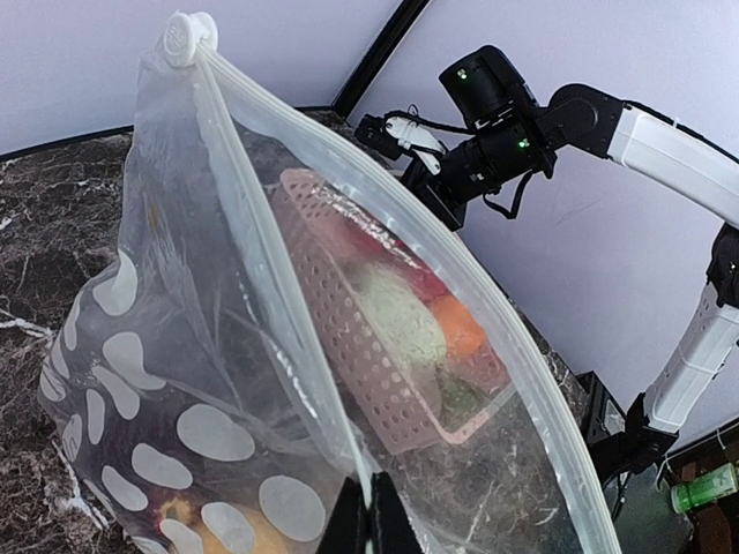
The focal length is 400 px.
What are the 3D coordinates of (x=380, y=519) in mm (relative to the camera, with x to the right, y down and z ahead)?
(4, 48, 69)

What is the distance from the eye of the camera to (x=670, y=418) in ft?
1.216

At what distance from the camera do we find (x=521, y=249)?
672 millimetres

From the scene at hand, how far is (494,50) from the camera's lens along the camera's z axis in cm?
31.3

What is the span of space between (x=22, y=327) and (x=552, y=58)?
0.760 meters

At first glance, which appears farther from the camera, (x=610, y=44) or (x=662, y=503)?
(x=662, y=503)

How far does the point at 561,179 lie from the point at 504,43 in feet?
0.828

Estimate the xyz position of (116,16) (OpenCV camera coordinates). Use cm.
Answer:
(-25.4, -27.3, 29.5)

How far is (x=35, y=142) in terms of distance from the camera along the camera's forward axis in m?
0.329

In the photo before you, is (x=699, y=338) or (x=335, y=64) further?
(x=335, y=64)

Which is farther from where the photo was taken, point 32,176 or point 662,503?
point 662,503

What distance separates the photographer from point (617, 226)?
558 mm

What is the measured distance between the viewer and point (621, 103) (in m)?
0.268

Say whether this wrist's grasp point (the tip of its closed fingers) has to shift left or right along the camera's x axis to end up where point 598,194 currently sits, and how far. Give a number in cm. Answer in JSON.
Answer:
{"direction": "right", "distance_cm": 39.1}

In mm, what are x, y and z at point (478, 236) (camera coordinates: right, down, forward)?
(221, -80, 712)

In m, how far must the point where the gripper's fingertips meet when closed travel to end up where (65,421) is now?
0.229

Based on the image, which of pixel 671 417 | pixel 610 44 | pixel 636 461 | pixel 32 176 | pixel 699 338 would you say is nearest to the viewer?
pixel 32 176

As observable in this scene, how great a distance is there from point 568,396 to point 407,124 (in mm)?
488

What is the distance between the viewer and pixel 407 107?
2.294ft

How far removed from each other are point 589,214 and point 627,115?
0.349 meters

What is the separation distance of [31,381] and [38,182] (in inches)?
8.16

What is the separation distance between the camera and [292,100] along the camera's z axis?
2.127 feet

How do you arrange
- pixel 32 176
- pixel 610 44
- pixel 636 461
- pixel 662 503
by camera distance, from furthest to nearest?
pixel 662 503 > pixel 610 44 > pixel 636 461 > pixel 32 176

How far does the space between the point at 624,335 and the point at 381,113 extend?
62.4cm

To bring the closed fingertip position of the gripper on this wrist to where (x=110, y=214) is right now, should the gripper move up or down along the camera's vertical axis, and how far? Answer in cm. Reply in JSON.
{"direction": "up", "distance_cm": 11.7}

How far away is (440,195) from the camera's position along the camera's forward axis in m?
0.392

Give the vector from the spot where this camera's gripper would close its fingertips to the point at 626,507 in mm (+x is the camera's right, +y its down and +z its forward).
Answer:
(439, 323, 383)
